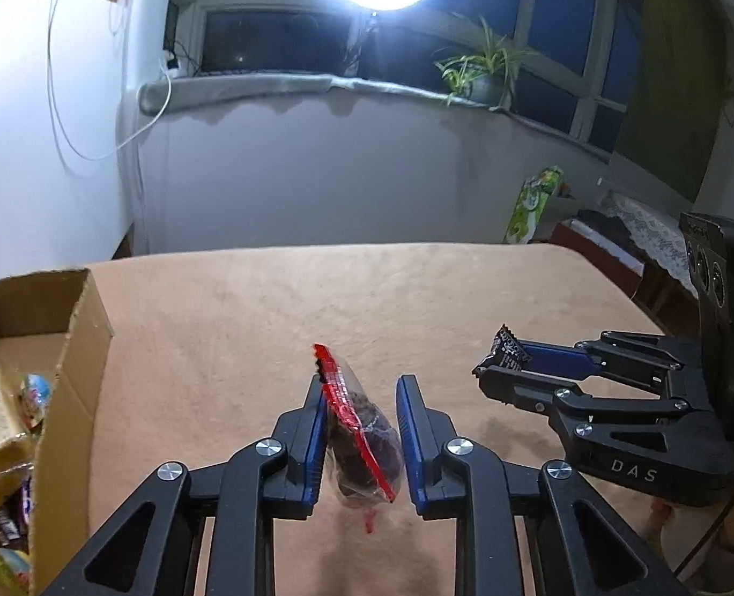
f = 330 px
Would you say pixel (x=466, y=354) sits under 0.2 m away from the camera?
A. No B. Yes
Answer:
A
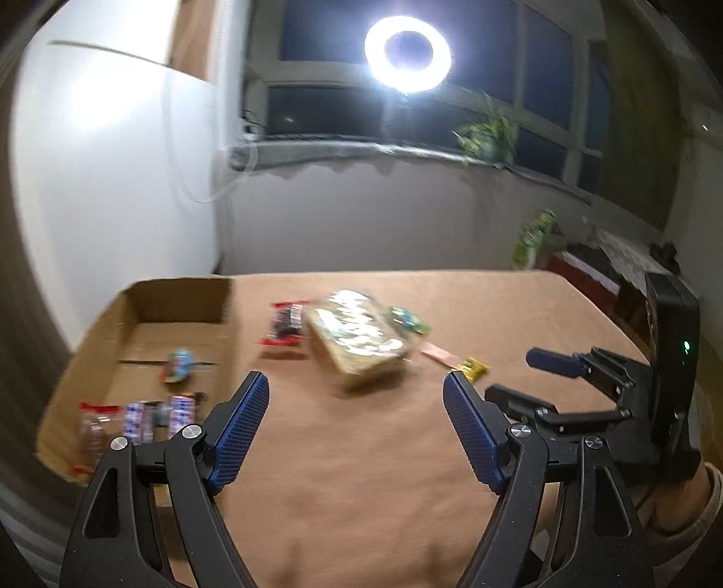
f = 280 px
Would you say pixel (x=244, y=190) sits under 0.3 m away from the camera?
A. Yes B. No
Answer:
B
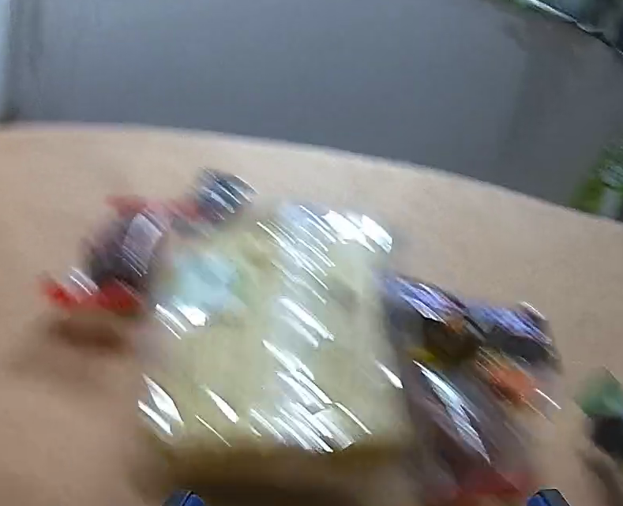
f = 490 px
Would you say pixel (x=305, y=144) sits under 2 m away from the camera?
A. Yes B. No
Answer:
A
